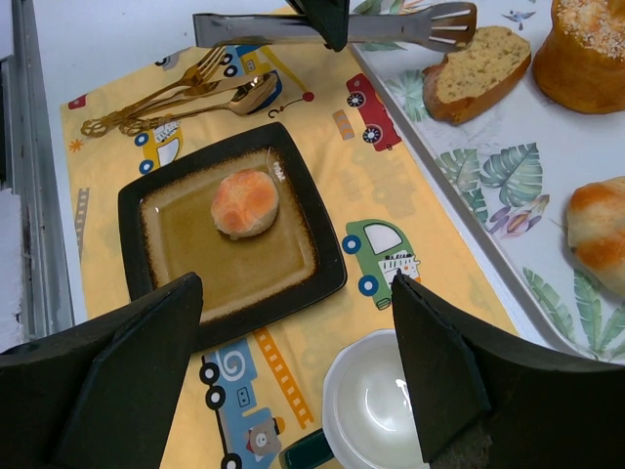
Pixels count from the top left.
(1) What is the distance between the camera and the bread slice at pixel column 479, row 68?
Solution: 37.5 cm
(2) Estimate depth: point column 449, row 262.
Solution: 34.2 cm
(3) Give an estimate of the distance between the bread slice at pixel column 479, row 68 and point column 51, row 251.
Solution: 49.3 cm
